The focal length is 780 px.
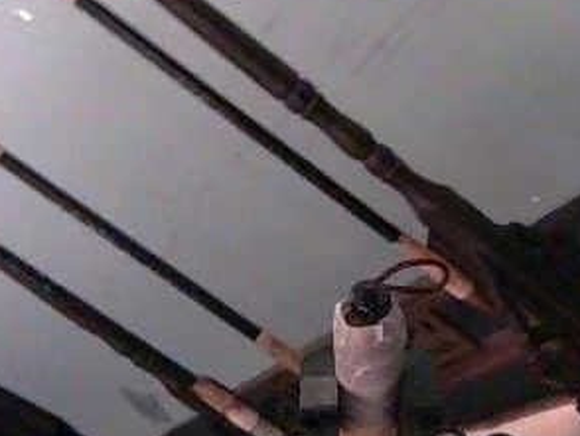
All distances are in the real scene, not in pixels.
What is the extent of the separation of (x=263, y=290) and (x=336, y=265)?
9.4 centimetres

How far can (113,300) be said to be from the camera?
0.824 m

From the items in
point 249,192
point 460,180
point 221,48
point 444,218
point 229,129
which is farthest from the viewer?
point 249,192

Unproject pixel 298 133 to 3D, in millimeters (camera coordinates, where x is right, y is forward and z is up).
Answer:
(7, 546, 60)

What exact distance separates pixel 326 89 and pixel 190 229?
0.224 meters

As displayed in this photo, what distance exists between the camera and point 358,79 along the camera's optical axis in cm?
49.2

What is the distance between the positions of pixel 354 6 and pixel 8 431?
2.855ft

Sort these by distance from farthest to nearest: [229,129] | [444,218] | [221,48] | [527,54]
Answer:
[229,129]
[527,54]
[444,218]
[221,48]

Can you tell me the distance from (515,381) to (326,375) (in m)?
0.304

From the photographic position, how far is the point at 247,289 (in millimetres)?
716

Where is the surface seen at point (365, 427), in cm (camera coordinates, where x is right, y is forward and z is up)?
(1.5, 15.9, -4.1)

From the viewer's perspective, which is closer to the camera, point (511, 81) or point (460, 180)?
point (511, 81)

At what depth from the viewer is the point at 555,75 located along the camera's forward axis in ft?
1.432

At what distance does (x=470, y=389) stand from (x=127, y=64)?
31.9cm

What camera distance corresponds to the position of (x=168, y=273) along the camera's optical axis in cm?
39.3

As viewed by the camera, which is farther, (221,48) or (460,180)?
(460,180)

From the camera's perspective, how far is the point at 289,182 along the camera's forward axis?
589mm

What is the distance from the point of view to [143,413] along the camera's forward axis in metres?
1.012

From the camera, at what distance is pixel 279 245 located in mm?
651

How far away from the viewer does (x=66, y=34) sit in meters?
0.551

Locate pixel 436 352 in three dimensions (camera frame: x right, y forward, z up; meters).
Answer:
(0.071, 0.380, -0.064)

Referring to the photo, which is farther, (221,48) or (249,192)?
(249,192)

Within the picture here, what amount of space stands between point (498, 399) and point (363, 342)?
1.043 feet
